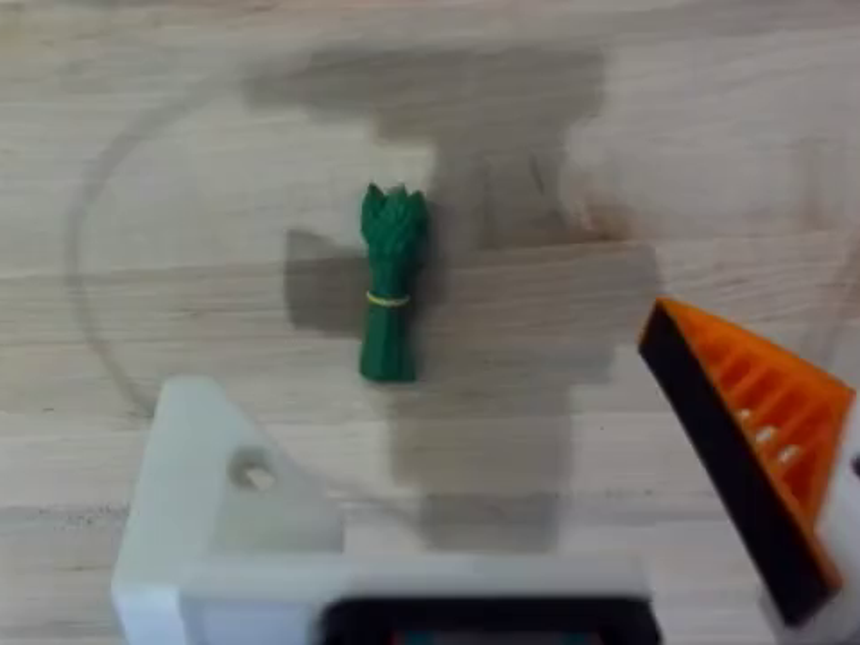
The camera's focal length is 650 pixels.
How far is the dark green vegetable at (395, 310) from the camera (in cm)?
33.3
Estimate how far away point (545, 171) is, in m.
0.332
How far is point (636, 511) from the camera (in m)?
0.349
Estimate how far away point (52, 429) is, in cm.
37.2
